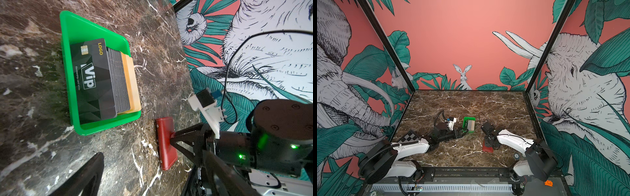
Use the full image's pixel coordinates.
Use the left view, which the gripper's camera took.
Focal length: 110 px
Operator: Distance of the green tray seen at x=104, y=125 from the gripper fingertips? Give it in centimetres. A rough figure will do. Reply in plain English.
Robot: The distance from the fingertips to the green tray seen at x=104, y=125 is 7 centimetres.
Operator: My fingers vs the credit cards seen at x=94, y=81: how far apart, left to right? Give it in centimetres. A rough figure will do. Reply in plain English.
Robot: In the left-right direction, the credit cards seen at x=94, y=81 are displaced from the claw by 7 centimetres to the left.
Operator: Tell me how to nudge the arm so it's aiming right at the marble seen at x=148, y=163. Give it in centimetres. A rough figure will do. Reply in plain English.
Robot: The sideways and vertical offset from the gripper's axis to the marble seen at x=148, y=163 is 1 centimetre to the left and 13 centimetres down.
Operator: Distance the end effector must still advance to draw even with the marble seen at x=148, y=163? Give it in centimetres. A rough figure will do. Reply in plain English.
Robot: The fingertips would draw even with the marble seen at x=148, y=163 after a forward move of 8 centimetres.
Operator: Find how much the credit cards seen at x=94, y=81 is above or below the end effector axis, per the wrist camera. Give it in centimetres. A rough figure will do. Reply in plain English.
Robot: Measured in the wrist cam image, the credit cards seen at x=94, y=81's vertical distance from the end effector's aim line is 4 centimetres up.
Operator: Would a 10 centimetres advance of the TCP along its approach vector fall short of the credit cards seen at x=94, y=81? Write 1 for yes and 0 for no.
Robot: 0
